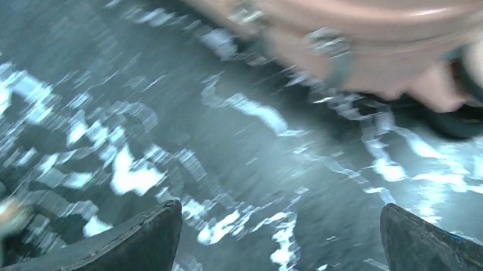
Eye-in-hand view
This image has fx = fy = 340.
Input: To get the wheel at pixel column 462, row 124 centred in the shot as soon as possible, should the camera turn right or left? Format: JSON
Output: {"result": "right"}
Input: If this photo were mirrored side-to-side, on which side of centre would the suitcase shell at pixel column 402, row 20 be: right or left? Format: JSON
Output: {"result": "left"}
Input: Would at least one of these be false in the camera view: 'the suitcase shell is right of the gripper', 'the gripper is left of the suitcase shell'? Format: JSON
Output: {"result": "no"}
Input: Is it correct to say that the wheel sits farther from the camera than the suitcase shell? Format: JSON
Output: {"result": "yes"}
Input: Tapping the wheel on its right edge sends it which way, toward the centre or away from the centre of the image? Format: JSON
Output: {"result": "toward the centre"}
